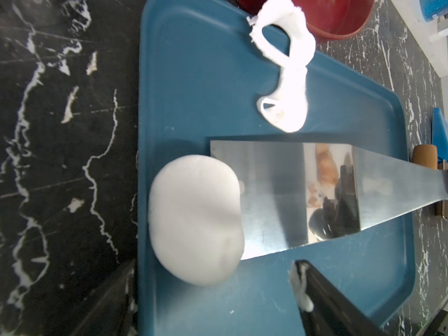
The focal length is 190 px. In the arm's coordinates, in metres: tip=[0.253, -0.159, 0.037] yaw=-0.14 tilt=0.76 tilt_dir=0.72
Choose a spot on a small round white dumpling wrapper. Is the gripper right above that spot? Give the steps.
Small round white dumpling wrapper: at (196, 235)
Going straight down, the gripper lands at: (218, 270)
Gap right in the picture: about -0.012 m
Gap up in the picture: about 0.018 m
Picture right, in the arm's axes = (cos(yaw), sin(yaw)) = (cos(-0.14), sin(-0.14)) = (0.990, -0.140)
Picture up, in the arm's axes = (-sin(yaw), cos(yaw)) = (0.140, 0.990)
Move = gap right * picture right + gap up * picture up = -0.012 * (0.990, -0.140) + 0.018 * (0.140, 0.990) = (-0.009, 0.019) m
Target = tip + move = (0.253, -0.159) + (-0.009, 0.019) = (0.244, -0.140) m
Length of the move = sqrt((-0.009)^2 + 0.019^2) = 0.021 m
Lined up (within 0.02 m)? 0.021 >= 0.02, so no
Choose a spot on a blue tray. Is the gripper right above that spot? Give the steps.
Blue tray: at (205, 74)
Going straight down, the gripper lands at: (218, 270)
Gap right in the picture: about 0.007 m, after correcting for the viewing angle (in raw pixels, the point is left of the landing spot)
Gap up in the picture: about 0.110 m
Picture right, in the arm's axes = (cos(yaw), sin(yaw)) = (cos(-0.14), sin(-0.14)) = (0.990, -0.140)
Picture up, in the arm's axes = (-sin(yaw), cos(yaw)) = (0.140, 0.990)
Move = gap right * picture right + gap up * picture up = 0.007 * (0.990, -0.140) + 0.110 * (0.140, 0.990) = (0.022, 0.108) m
Target = tip + move = (0.253, -0.159) + (0.022, 0.108) = (0.275, -0.051) m
Length of the move = sqrt(0.022^2 + 0.108^2) = 0.110 m
Lined up (within 0.02 m)? 0.110 >= 0.02, so no
